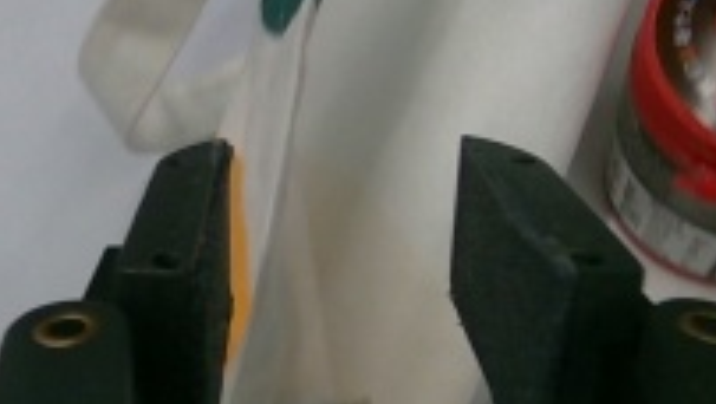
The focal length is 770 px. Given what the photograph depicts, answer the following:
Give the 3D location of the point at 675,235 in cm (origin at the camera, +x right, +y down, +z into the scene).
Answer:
(7.8, 0.8, 20.3)

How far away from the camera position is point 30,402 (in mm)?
59

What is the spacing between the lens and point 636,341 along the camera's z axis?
7.7 centimetres

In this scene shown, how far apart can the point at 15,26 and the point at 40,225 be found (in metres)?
0.097

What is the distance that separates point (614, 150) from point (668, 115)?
1.66 inches

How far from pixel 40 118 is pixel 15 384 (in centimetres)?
24.7

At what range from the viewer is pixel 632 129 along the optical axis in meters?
0.190

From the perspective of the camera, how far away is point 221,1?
0.961 feet

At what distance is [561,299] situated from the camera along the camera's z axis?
0.077m

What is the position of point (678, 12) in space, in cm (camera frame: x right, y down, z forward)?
(6.9, -4.1, 17.3)

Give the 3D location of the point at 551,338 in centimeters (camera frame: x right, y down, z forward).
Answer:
(1.9, 1.3, 7.9)

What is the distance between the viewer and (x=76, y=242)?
0.852 ft

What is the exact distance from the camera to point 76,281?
9.97 inches

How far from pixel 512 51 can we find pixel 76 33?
0.197 m

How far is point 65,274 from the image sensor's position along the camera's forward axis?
25.5 cm

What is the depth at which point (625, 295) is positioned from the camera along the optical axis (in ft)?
0.250

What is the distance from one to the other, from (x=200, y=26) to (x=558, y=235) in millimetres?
234
